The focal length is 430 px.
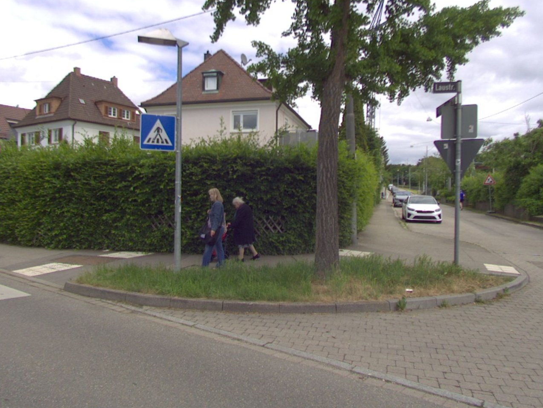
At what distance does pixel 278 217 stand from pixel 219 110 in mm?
18846

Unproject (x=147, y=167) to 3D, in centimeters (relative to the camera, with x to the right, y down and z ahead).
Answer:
(-307, -87, 1030)

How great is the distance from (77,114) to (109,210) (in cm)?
2906

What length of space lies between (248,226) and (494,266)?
18.0 feet

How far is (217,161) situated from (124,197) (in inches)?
105

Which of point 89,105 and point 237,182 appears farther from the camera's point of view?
point 89,105

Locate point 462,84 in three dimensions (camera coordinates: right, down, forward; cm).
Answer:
(342, -208, 779)

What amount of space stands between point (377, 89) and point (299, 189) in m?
3.67

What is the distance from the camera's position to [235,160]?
10089 mm

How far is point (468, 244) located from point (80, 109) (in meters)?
34.2

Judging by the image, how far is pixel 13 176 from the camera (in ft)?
39.6

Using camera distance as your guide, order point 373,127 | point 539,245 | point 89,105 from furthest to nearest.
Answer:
point 89,105 > point 373,127 > point 539,245

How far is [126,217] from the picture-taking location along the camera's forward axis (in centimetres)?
1071

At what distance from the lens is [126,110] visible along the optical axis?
4067cm

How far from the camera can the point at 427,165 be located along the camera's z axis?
77.1 m

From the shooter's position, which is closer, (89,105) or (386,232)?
(386,232)

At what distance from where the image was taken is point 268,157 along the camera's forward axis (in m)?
10.3

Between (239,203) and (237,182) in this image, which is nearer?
(239,203)

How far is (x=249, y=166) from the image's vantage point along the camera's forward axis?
10010 millimetres

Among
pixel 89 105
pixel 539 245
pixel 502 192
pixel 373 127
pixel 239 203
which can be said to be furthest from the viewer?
pixel 89 105

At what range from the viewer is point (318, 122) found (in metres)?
6.94

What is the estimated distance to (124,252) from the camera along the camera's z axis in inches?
420

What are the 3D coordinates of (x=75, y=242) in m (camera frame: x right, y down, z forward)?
(-5.28, 1.00, 11.20)
